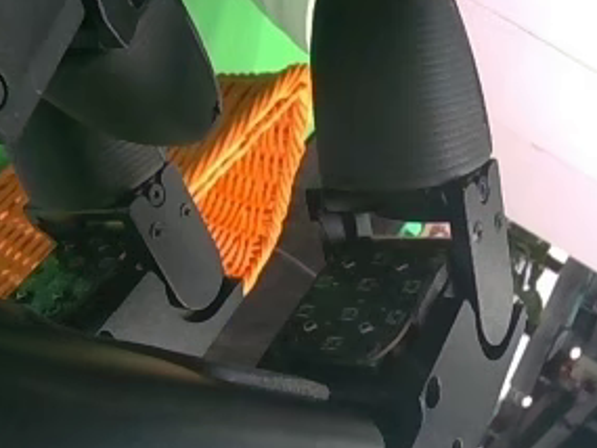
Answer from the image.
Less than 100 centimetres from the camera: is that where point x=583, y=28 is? no
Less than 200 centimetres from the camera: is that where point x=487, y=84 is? no
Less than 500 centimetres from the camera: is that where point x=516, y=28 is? yes
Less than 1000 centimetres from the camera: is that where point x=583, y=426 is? yes
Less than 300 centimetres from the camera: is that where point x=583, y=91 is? yes
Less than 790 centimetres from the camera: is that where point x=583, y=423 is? yes
